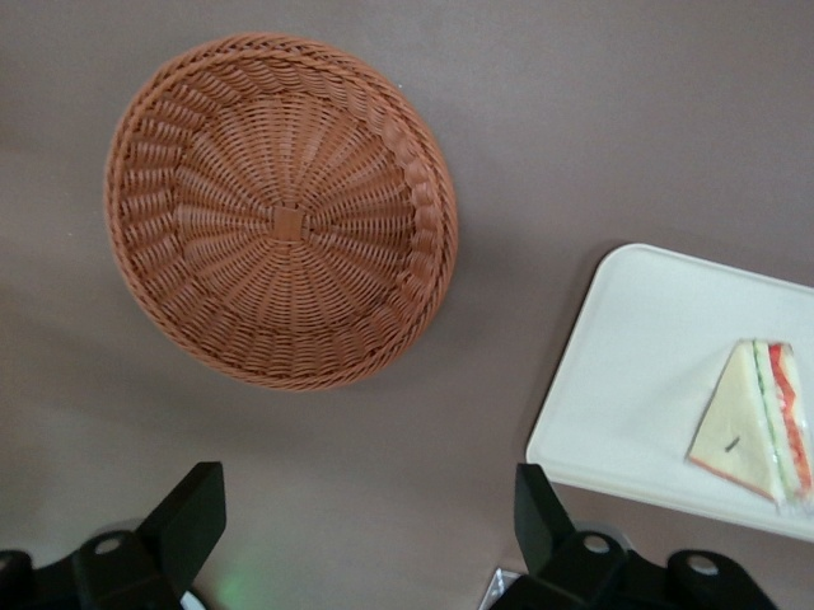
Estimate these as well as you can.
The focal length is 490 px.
Is the round reddish-brown basket at (280, 210) left or right of the robot hand?
Answer: The answer is left.
Is the cream tray at (636, 369) left or right of the robot hand?
Answer: The answer is right.
What is the forward (approach-axis) distance from the jaw tips to the round reddish-brown basket at (280, 210)?
Answer: About 298 millimetres along the axis.
